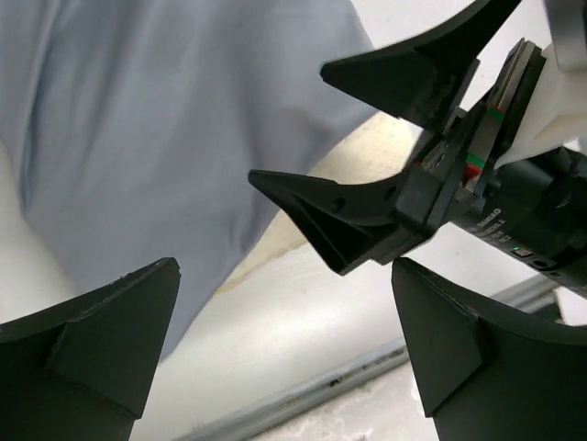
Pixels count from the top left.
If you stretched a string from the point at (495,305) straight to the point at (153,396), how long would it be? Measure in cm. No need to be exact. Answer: 34 cm
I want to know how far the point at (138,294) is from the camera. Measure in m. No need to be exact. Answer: 0.12 m
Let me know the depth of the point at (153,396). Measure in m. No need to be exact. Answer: 0.33 m
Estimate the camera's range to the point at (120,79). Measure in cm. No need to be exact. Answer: 35 cm
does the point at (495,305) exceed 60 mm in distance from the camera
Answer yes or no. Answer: yes
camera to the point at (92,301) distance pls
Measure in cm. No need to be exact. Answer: 10 cm
